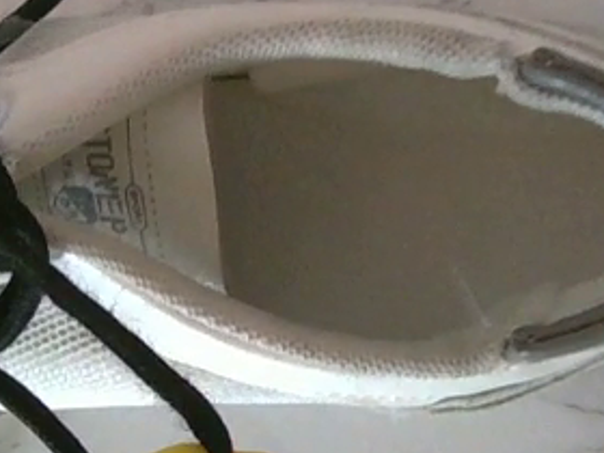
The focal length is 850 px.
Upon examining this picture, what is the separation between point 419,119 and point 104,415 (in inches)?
4.14

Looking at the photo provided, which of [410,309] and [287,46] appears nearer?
[287,46]

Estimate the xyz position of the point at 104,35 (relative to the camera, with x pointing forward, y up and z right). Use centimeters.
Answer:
(13.1, 3.0, -3.1)

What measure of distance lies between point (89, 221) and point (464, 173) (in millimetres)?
84

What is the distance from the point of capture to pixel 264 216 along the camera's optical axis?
18.8cm

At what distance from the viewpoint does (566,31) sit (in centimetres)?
17.7

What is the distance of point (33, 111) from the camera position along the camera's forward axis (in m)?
0.125

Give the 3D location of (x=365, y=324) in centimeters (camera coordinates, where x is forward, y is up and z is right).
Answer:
(18.7, -2.1, 1.3)

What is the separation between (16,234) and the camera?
115 millimetres

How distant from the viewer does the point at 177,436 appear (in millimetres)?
206

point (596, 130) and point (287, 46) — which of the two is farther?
point (596, 130)

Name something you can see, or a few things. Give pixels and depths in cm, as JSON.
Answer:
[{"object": "shoe", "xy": [387, 184], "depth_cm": 18.3}]

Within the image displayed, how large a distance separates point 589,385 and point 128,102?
115 mm

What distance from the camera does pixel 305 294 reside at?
18.9 centimetres

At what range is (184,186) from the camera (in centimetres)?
13.1

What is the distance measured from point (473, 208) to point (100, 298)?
0.087 m

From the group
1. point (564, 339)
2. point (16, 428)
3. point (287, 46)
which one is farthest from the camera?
point (16, 428)

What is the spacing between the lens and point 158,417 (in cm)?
20.7
